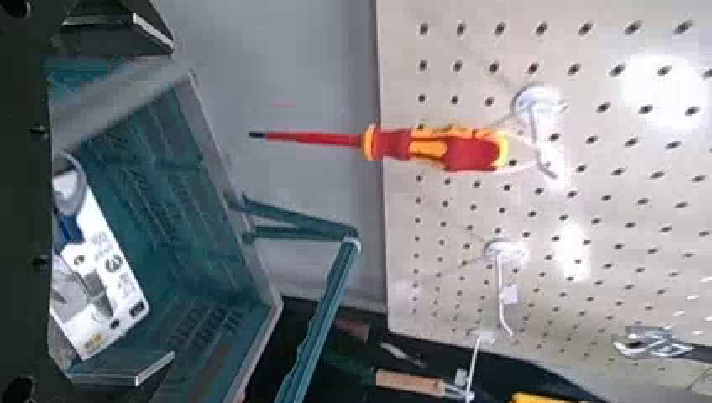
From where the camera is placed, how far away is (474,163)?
251 mm

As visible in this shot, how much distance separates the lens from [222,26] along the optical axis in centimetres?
36.8

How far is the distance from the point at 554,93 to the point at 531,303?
271 mm

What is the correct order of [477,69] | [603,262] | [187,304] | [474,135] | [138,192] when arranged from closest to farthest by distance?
[474,135]
[477,69]
[138,192]
[603,262]
[187,304]

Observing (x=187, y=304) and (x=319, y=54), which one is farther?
(x=187, y=304)

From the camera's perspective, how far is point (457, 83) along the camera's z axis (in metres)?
0.309

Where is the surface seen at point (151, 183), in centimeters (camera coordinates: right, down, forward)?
(-19.0, -2.0, 33.5)

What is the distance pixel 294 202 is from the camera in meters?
0.509

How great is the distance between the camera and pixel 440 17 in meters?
0.283

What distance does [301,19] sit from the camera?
0.340 metres

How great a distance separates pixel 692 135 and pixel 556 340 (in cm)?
30.7

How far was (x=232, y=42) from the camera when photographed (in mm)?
377

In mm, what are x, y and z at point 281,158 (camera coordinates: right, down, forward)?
(-98, -60, 463)

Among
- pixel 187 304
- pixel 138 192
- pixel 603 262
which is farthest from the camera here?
pixel 187 304

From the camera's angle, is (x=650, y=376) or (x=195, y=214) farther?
(x=650, y=376)

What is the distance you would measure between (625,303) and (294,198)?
1.372ft

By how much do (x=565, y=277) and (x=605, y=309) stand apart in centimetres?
6.9

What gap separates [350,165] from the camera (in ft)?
1.432

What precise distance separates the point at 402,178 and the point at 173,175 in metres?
0.219

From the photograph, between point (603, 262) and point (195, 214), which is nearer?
point (195, 214)

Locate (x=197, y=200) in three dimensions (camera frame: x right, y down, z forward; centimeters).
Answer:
(-14.6, -0.5, 33.0)

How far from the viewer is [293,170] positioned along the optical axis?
47.0cm

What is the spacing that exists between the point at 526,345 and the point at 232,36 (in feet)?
1.755
